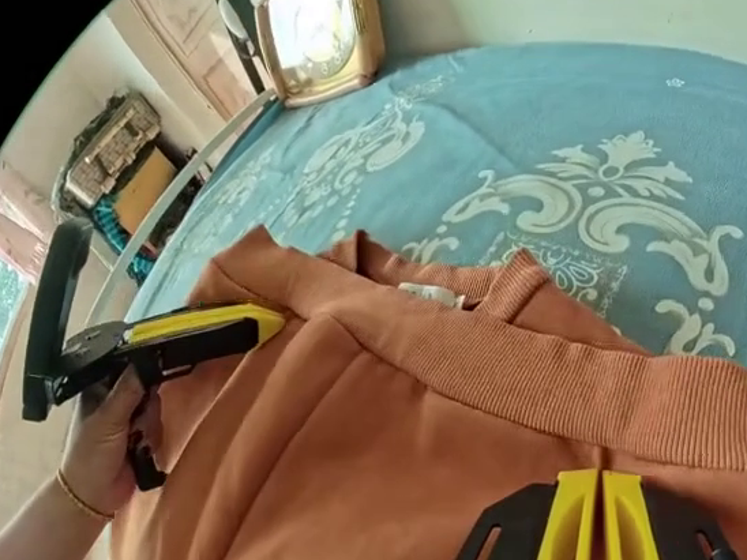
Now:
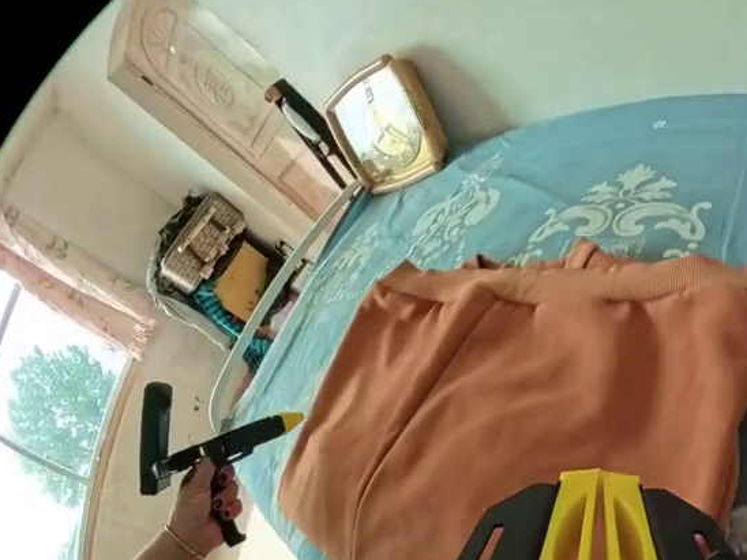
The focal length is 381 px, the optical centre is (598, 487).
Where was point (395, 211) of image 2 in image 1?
[298, 134]
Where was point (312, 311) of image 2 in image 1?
[179, 259]
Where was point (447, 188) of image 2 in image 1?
[364, 112]
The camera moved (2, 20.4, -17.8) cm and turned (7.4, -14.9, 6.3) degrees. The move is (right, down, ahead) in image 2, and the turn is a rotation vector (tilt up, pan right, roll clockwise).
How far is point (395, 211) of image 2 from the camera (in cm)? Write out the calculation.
Same point in image 1: (298, 134)
Lens distortion: too large to triangulate
Depth ≈ 93.6 cm
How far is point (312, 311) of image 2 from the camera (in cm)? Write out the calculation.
Same point in image 1: (179, 259)
Lens distortion: too large to triangulate
Depth ≈ 93.9 cm
